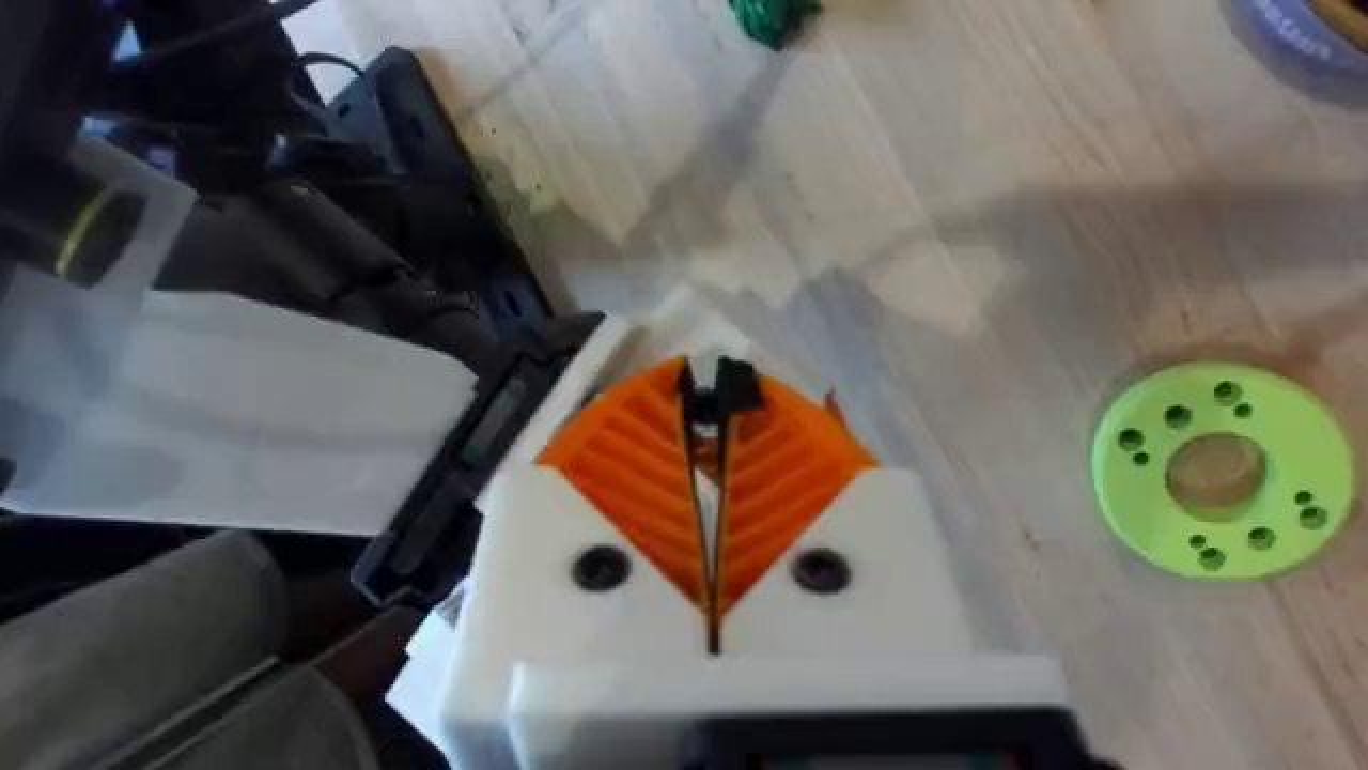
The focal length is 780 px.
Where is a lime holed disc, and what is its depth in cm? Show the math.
Position in the image: (1242, 537)
Edge pixels: (1222, 364), (1222, 578)
Size in the image = 578 - 364 = 214 px
Actual size ≈ 8.7 cm
Distance from the camera = focal length × actual size / size in the image = 780 × 8.7 / 214 = 31.7 cm
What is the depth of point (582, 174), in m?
0.41
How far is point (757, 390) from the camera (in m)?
0.17
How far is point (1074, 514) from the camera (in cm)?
35.0
